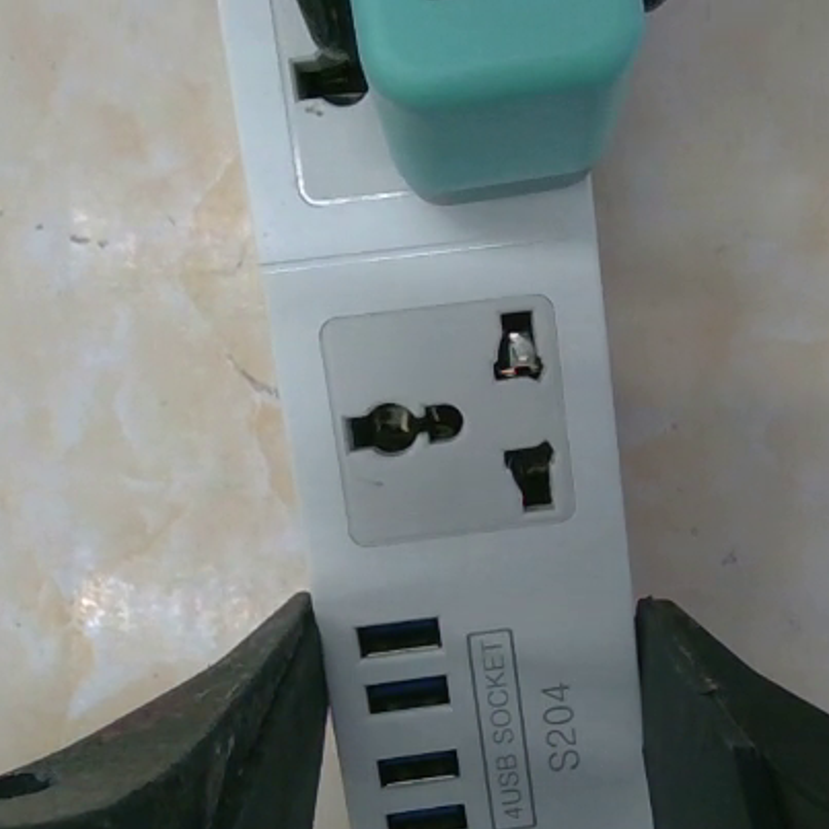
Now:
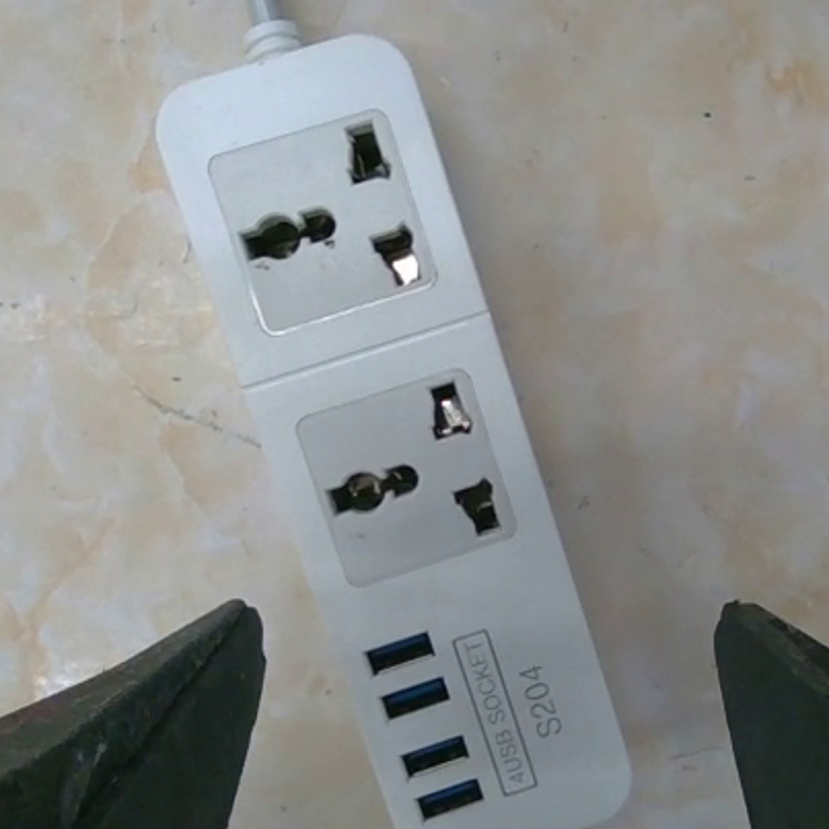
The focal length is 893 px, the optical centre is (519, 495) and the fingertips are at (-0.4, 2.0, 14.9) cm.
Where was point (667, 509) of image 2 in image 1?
[825, 576]
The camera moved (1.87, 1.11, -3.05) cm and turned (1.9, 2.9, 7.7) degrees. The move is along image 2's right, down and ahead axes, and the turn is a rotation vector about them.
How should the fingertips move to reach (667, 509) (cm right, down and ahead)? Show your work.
Same point in image 1: (825, 576)
Lens distortion: small
Corrected for the turn = (825, 576) rotated by (-1.9, -2.9, -7.7) degrees = (786, 566)
Shift in x = 786 - 667 = 119 px
Pixels from centre = 786 - 519 = 267 px
Depth = (focal length * move right - pixels from centre * move ahead) / shift = (893 * 1.87 - 267 * (-3.05)) / 119 = (1669.91 - (-814.35)) / 119 = 2484.26 / 119 = 20.9 cm
Right of the camera = (x - centre x) * depth / focal length = (667 - 519) * 20.9 / 893 = 3.5 cm
Down from the camera = (y - centre y) * depth / focal length = (509 - 495) * 20.9 / 893 = 0.3 cm
From the fingertips = (right, down, depth) - fingertips = (3.5, 0.3, 20.9) - (-0.4, 2.0, 14.9) = (3.9, -1.7, 6.0) cm
Would the fingertips close on that exact spot? no
